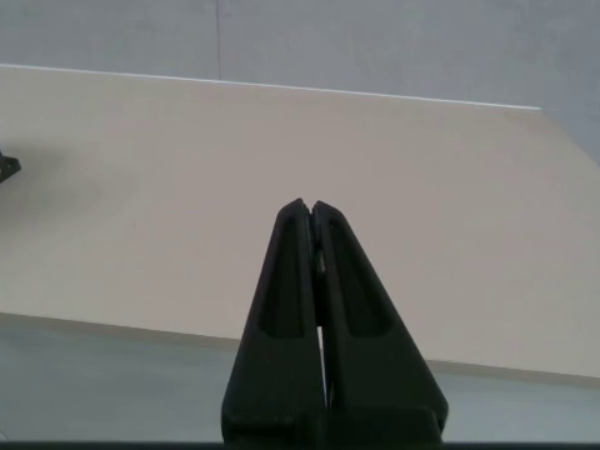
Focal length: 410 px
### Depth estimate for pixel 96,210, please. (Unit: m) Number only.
0.445

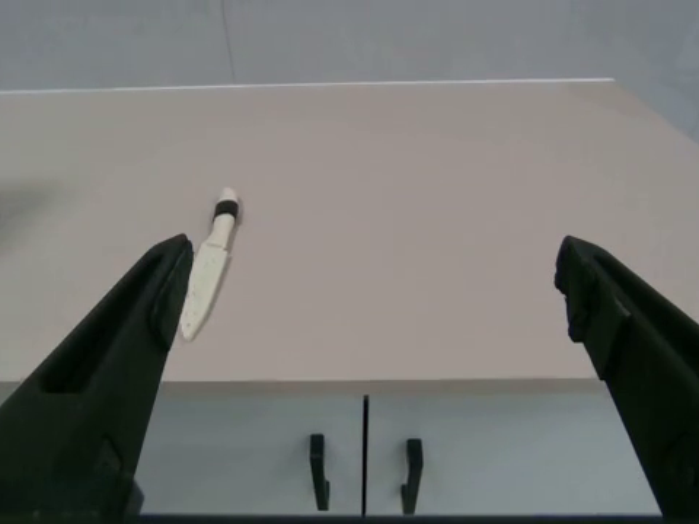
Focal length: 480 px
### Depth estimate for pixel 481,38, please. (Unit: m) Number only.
0.736

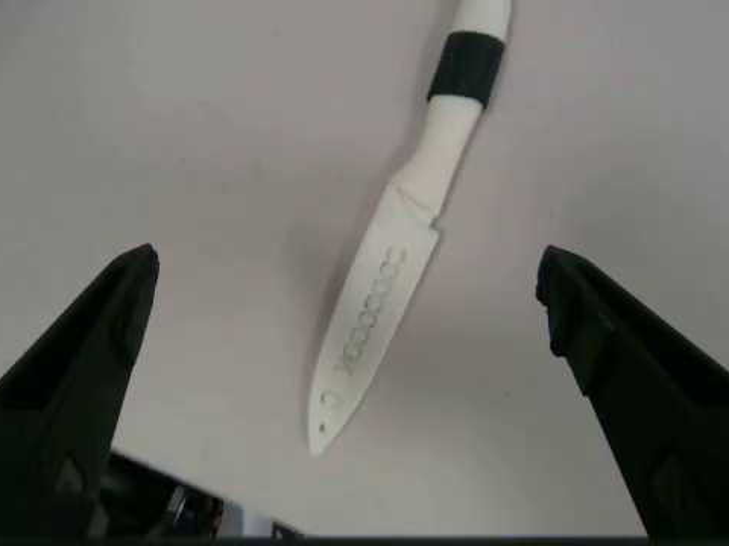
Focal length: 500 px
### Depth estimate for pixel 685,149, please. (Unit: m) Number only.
0.200

